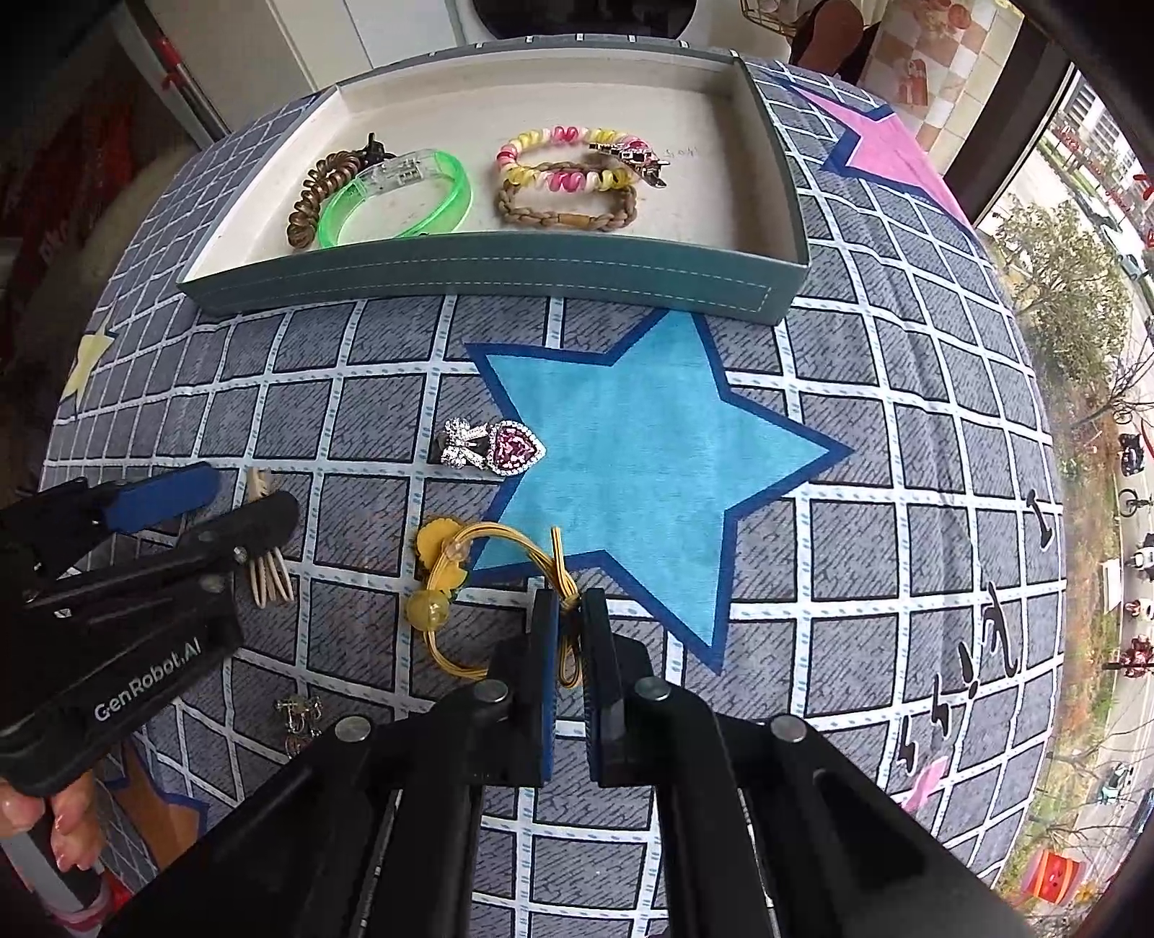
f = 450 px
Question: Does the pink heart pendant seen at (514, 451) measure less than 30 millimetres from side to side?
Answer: Yes

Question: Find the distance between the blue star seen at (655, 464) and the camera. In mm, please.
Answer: Its depth is about 123 millimetres.

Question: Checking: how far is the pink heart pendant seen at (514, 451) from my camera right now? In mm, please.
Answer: Its depth is about 122 millimetres.

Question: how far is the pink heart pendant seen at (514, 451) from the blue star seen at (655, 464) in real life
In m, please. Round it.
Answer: Somewhere around 0.04 metres.

